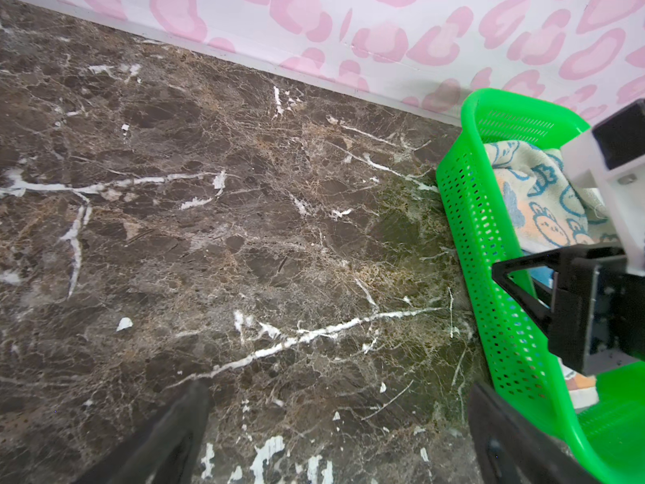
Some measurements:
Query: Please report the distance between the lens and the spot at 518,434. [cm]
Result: It's about 6.7 cm away.
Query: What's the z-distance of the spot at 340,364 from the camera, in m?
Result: Estimated at 0.259 m.
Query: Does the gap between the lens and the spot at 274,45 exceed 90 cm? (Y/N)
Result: N
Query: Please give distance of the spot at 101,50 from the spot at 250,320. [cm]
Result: About 30.1 cm.
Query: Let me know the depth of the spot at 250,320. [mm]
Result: 248 mm.
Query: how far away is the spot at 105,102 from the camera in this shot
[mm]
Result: Close to 273 mm.
